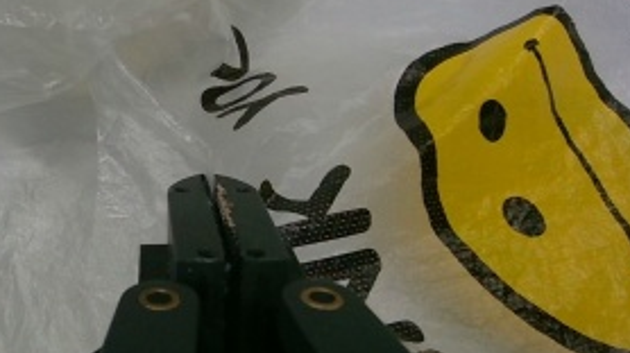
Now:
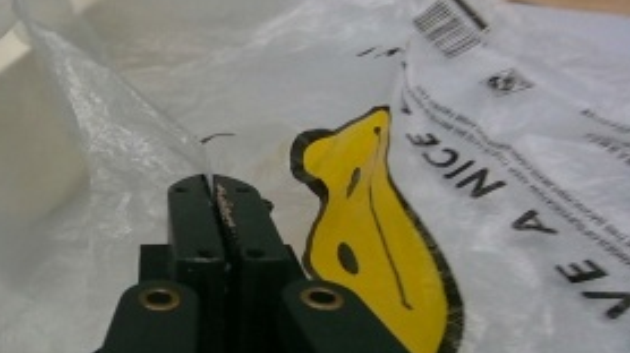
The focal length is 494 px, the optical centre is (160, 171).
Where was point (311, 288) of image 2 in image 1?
on the gripper
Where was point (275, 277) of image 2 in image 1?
on the gripper
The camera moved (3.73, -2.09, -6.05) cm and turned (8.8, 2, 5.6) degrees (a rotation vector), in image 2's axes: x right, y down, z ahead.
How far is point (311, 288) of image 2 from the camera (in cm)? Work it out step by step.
Match in image 1: it moves with the camera, so can't triangulate
Depth ≈ 6.9 cm
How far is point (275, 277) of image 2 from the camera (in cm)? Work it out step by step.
Match in image 1: it moves with the camera, so can't triangulate
Depth ≈ 7.3 cm
